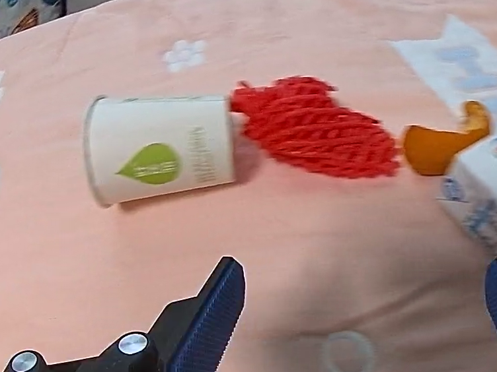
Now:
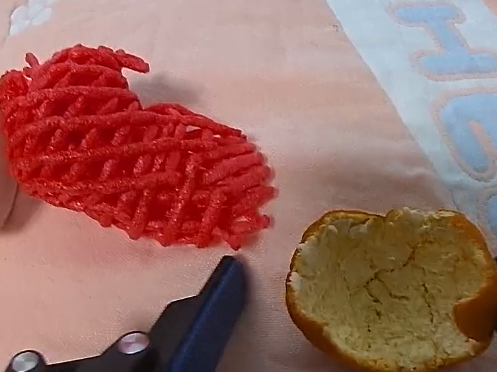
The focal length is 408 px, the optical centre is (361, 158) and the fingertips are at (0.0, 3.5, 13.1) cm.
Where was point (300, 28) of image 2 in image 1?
[387, 68]
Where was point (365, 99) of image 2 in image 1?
[433, 104]
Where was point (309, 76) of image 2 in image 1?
[401, 94]
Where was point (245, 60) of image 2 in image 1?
[362, 86]
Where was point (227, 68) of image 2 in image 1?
[354, 91]
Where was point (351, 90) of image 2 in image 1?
[424, 100]
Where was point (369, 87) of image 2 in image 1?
[433, 98]
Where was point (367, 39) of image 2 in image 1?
[426, 72]
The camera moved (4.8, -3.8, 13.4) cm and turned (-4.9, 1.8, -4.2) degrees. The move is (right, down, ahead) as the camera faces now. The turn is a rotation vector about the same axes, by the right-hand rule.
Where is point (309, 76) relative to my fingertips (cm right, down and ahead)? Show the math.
Same point in image 1: (401, 94)
Lens distortion: small
With the camera's turn undone = (401, 94) rotated by (4.9, -1.8, 4.2) degrees = (395, 61)
Parallax in x = 395 − 309 = 86 px
Pixels from centre = 395 − 361 = 34 px
Depth = (focal length × move right − pixels from centre × move ahead) ÷ parallax = (408 × 4.8 − 34 × 13.4) ÷ 86 = (1958.4 − 455.6) ÷ 86 = 1502.8 ÷ 86 = 17.5 cm
Right of the camera = (x − centre x) × depth ÷ focal length = (309 − 361) × 17.5 ÷ 408 = -2.2 cm
Down from the camera = (y − centre y) × depth ÷ focal length = (76 − 158) × 17.5 ÷ 408 = -3.5 cm
Offset = (right, down, depth) − fingertips = (-2.2, -3.5, 17.5) − (0.0, 3.5, 13.1) = (-2.2, -7.0, 4.4) cm
Is that point where the fingertips would close? no
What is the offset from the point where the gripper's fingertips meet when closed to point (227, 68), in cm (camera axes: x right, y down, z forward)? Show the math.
Same point in image 1: (354, 91)
Lens distortion: too large to triangulate
Depth by eye ≈ 16.6 cm
Right of the camera ≈ -5.8 cm
Down from the camera ≈ -3.9 cm
Offset = (right, down, depth) − fingertips = (-5.8, -3.9, 16.6) − (0.0, 3.5, 13.1) = (-5.8, -7.4, 3.5) cm
Is that point where the fingertips would close? no
